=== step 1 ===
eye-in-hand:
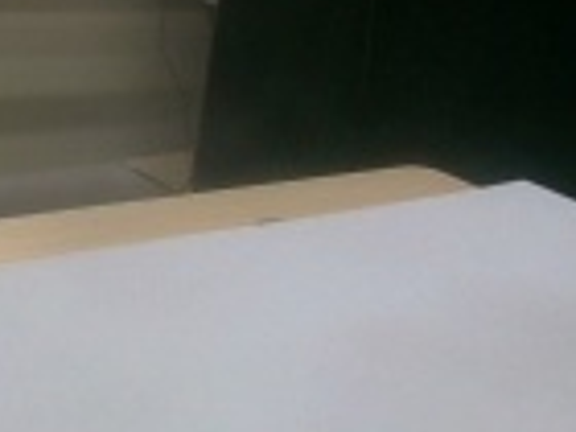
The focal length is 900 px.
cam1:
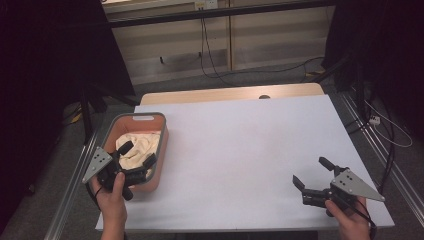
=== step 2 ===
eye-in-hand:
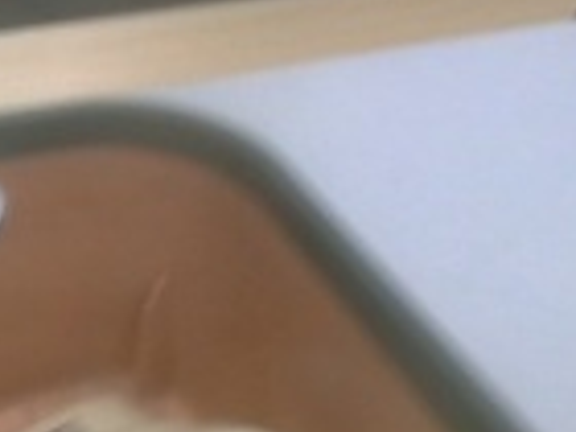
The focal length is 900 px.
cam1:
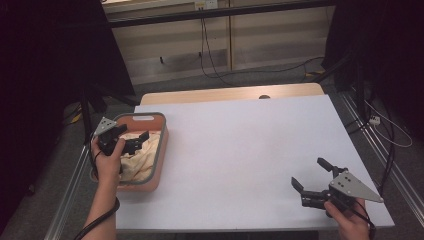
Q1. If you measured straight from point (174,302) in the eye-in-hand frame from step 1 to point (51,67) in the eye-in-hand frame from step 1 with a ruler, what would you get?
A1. Estimated: 1.334 m.

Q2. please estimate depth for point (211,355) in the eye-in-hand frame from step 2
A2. 0.230 m.

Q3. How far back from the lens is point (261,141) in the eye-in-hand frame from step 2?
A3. Around 0.367 m.

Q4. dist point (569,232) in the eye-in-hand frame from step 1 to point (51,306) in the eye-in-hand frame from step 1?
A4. The distance is about 0.419 m.

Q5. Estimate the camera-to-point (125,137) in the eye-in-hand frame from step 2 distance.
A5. Point (125,137) in the eye-in-hand frame from step 2 sits about 0.210 m away.

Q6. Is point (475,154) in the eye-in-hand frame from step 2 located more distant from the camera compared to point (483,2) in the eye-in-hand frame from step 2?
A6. No

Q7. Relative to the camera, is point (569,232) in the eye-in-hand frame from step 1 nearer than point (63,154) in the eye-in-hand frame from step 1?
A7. Yes

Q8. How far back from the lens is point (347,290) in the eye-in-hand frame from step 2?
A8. 0.180 m or so.

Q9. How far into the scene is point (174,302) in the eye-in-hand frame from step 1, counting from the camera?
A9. The camera is 0.478 m from point (174,302) in the eye-in-hand frame from step 1.

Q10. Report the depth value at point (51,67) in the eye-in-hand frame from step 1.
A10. Approximately 1.704 m.

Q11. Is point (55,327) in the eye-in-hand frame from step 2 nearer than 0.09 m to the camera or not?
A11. No

